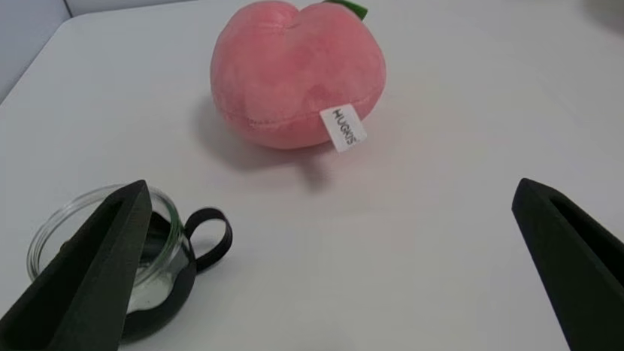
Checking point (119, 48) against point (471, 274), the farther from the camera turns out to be point (119, 48).
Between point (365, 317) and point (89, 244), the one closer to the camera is point (89, 244).
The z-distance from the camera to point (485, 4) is 0.52 metres.
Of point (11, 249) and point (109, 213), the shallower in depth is point (109, 213).
